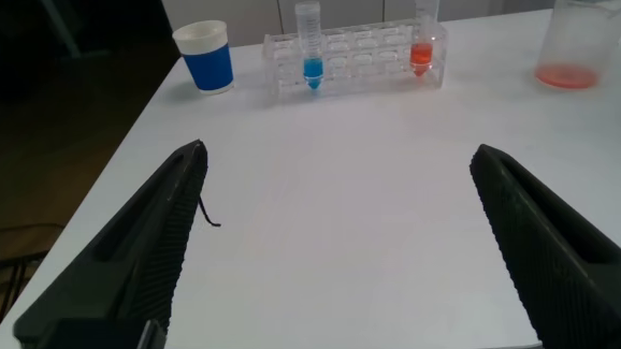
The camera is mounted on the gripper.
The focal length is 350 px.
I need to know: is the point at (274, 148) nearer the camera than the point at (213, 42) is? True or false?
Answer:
true
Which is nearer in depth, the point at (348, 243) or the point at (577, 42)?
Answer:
point at (348, 243)
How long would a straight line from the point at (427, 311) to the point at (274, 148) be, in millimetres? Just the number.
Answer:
240
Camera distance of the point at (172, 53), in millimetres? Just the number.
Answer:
2801
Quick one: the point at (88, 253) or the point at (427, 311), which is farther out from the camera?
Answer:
point at (427, 311)
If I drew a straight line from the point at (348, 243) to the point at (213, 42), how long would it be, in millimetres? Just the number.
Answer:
343
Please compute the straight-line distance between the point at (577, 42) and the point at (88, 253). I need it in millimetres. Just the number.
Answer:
509
